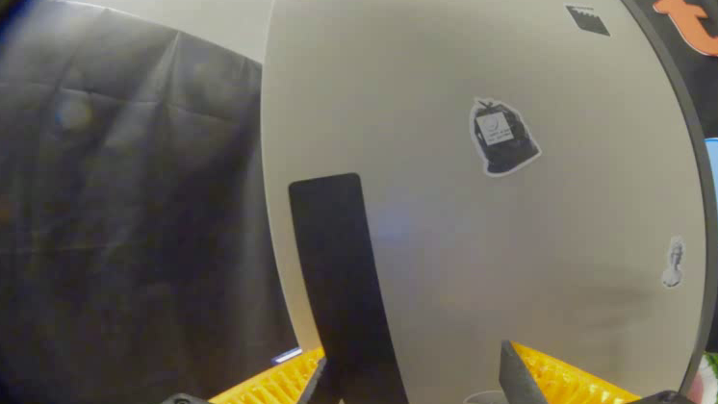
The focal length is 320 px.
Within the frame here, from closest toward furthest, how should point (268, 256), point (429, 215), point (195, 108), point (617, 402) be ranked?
point (617, 402) → point (429, 215) → point (195, 108) → point (268, 256)

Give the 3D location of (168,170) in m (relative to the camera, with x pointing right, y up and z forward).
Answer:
(-0.479, 0.094, 0.677)

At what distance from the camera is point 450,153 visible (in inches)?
6.16

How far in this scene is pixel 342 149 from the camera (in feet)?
0.527

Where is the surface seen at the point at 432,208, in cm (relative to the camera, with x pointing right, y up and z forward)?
(3.6, -0.3, 15.3)

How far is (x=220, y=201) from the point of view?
2.717 ft

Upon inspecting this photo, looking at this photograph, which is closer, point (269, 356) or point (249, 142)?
point (269, 356)

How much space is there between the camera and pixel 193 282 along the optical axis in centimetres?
68.8

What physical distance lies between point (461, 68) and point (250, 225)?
0.840 m

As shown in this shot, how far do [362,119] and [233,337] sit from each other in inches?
32.16

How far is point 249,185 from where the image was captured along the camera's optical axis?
3.029ft

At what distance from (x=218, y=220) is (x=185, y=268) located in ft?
0.613

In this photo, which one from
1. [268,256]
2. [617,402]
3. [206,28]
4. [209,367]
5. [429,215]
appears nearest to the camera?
[617,402]

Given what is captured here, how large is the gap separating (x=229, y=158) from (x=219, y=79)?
287 mm

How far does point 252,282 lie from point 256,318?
0.391ft

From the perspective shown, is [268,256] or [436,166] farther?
[268,256]

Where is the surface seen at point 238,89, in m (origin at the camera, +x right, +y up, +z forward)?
(-0.410, 0.411, 0.915)

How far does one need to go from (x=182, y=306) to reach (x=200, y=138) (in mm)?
487

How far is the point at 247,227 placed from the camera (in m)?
0.886

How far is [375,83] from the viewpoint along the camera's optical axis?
166 millimetres

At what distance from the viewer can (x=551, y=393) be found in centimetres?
7.6

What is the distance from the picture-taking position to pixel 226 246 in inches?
31.97

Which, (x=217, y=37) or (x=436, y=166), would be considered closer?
(x=436, y=166)
